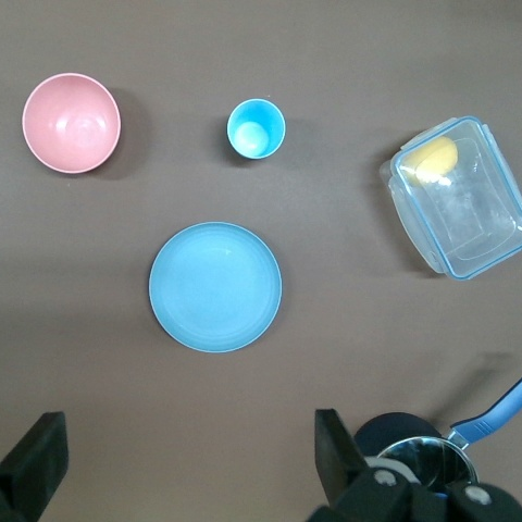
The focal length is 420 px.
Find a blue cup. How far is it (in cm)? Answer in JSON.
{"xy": [256, 129], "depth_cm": 62.4}
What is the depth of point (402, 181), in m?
0.572
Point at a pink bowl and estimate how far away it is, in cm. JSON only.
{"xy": [71, 122], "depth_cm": 61.9}
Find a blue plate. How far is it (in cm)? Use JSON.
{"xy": [215, 287], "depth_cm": 65.3}
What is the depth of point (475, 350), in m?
0.673
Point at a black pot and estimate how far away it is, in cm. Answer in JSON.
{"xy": [419, 458], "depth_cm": 63.0}
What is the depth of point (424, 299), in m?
0.664
